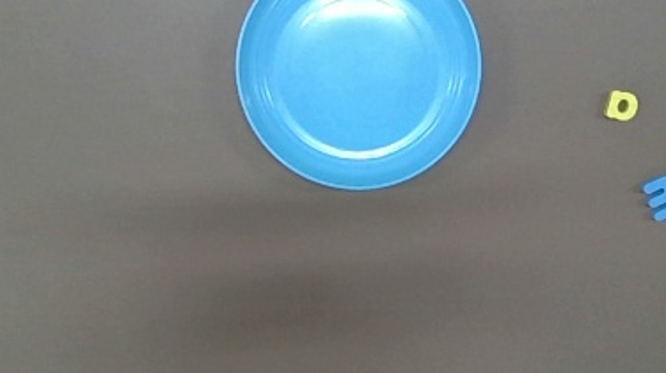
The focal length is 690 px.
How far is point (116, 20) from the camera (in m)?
0.56
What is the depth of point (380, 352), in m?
0.61
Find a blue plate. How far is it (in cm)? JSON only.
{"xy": [357, 64], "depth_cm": 57.0}
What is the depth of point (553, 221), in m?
0.60
